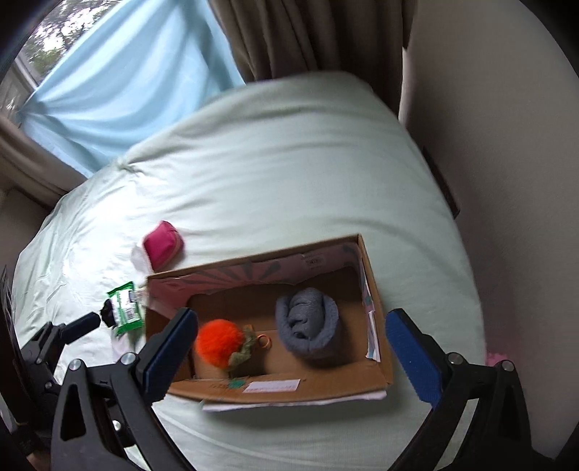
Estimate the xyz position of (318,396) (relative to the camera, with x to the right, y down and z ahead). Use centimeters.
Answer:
(2.6, 14.0, 17.2)

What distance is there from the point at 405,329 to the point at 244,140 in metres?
0.477

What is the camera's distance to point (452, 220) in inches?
11.21

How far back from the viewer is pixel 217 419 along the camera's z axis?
256 millimetres

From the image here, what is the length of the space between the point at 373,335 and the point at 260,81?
2.239ft

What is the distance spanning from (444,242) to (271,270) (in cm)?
26.0

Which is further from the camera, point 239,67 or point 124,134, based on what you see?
point 124,134

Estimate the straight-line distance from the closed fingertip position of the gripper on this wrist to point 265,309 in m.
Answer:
0.185

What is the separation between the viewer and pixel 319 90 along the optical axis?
1.415ft

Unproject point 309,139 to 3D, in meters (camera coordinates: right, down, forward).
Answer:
(0.037, -0.210, 0.401)

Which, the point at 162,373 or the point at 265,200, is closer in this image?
the point at 162,373

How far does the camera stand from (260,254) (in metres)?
0.241

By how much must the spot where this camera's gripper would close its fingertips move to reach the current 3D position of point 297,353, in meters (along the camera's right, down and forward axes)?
(0.006, 0.081, 0.094)

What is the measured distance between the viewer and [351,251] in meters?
0.245

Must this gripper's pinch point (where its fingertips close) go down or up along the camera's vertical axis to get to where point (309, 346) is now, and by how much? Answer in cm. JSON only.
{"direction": "down", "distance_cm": 6.6}

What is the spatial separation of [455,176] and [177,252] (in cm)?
66.8

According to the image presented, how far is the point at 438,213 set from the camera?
0.295m

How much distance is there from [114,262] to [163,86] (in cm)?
70.5

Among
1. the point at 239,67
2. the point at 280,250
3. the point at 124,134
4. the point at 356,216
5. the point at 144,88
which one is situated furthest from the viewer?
the point at 124,134

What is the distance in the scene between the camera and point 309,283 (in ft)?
0.980

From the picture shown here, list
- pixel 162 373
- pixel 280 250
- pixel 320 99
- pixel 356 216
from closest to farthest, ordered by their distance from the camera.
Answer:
pixel 162 373
pixel 280 250
pixel 356 216
pixel 320 99

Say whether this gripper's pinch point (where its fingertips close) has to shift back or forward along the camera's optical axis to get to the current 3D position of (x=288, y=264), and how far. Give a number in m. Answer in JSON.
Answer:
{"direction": "forward", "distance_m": 0.123}

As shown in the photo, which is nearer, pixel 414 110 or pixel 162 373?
pixel 162 373

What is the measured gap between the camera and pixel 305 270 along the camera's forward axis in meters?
0.274

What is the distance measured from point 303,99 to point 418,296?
1.542 ft

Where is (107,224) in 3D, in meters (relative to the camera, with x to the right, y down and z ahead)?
(-0.544, -0.066, 0.490)

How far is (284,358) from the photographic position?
0.895 feet
